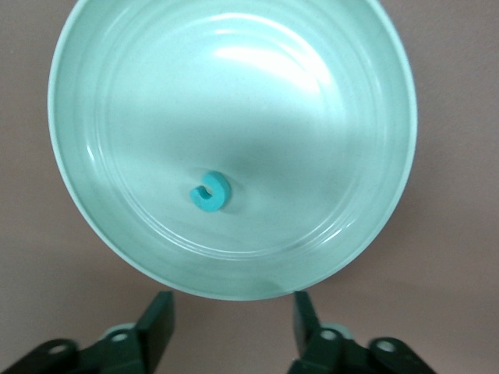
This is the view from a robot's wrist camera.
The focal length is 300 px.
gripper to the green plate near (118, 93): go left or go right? Left
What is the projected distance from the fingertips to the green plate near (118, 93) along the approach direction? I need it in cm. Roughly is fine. Approximately 2 centimeters
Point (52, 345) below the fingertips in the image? Yes
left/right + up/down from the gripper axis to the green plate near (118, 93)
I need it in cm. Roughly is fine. 7 centimeters left, then 12 centimeters up
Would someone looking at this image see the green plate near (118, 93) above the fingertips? Yes
